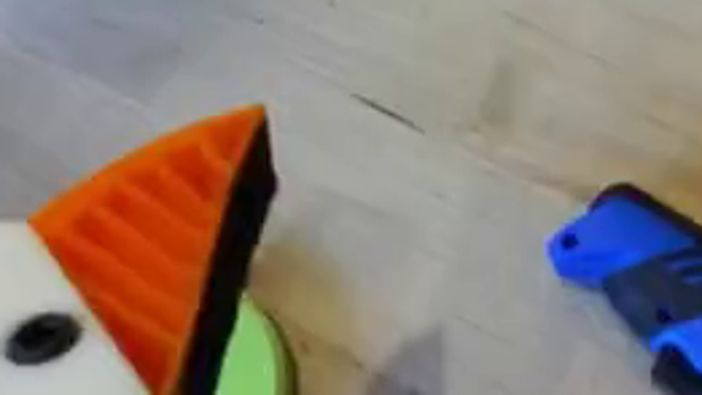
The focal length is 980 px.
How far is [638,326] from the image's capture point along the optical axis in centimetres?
34.3

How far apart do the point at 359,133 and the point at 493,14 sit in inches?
3.13

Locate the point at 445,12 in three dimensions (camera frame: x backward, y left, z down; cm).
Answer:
(-42.5, -4.1, -8.1)

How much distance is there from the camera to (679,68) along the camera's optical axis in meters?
0.40

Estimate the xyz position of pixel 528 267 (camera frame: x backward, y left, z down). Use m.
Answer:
(-0.380, -0.068, 0.027)

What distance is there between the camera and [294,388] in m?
0.37

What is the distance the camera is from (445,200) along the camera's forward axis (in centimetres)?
39.4

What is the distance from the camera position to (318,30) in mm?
430

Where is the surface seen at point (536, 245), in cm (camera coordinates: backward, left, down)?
(-38.2, -7.2, 1.9)

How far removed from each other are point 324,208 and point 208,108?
68 mm

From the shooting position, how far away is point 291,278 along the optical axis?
39.1 centimetres

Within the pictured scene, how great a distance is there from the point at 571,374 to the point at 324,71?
0.530ft

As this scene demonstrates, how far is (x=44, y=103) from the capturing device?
17.07 inches

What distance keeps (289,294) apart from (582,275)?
0.11 metres

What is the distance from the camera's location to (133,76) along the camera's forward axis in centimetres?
43.3

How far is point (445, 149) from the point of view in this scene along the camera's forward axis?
15.83 inches

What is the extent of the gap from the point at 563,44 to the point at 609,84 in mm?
27
